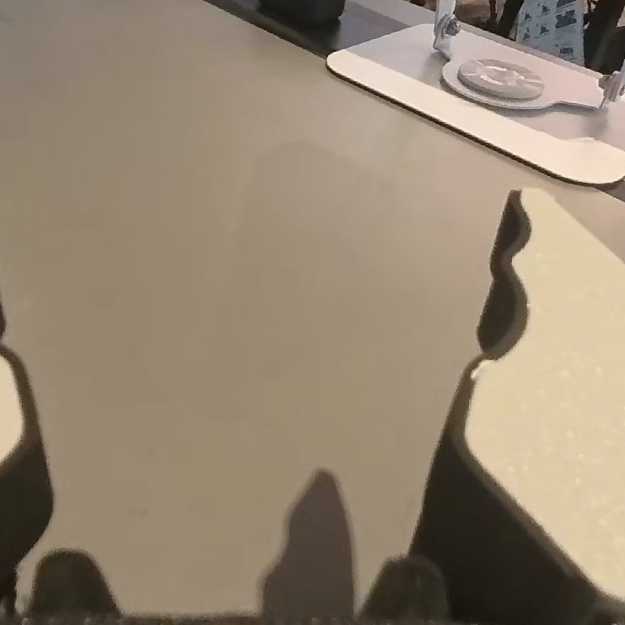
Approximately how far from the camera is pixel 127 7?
0.529 m

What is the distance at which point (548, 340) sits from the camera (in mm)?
91

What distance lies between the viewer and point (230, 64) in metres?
0.471

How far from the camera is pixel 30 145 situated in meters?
0.358

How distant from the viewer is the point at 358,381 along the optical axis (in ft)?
0.888
